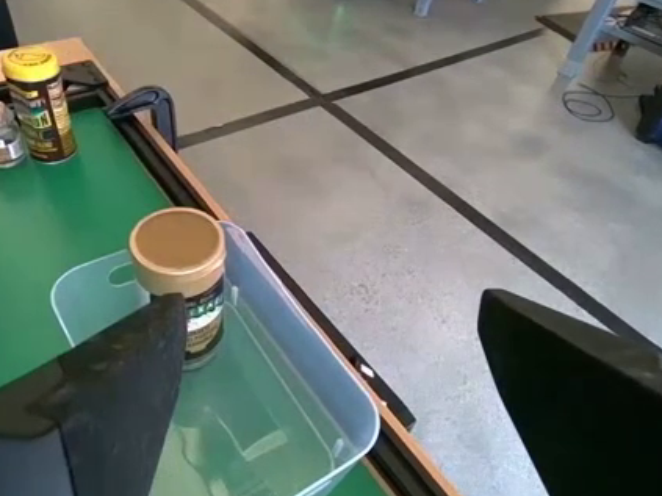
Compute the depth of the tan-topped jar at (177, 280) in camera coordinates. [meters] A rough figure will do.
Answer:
The tan-topped jar at (177, 280) sits 0.3 meters from the camera.
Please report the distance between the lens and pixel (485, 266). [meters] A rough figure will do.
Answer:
Along the camera's viewing axis, pixel (485, 266) is 1.7 meters out.
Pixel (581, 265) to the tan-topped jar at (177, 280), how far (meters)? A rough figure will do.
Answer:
The direct distance between pixel (581, 265) and the tan-topped jar at (177, 280) works out to 1.7 meters.
